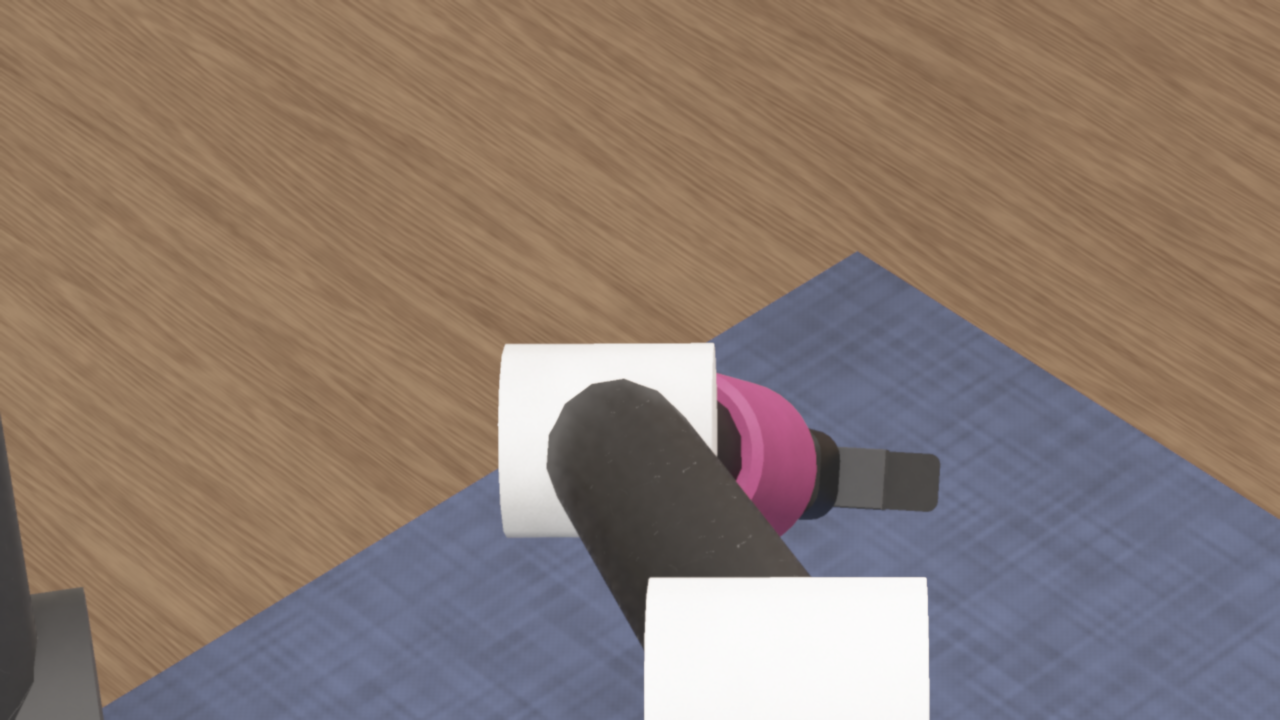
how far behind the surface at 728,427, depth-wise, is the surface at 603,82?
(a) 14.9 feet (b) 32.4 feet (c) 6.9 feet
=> (c)
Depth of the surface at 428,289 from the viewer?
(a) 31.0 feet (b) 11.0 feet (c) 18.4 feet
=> (b)
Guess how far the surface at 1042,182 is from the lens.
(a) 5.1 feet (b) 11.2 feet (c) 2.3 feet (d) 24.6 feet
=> (b)
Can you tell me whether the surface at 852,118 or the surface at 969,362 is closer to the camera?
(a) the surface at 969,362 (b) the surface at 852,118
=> (a)
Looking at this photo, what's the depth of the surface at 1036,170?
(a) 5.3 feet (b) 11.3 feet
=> (b)
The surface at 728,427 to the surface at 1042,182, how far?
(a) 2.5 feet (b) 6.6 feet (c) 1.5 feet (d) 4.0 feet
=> (b)
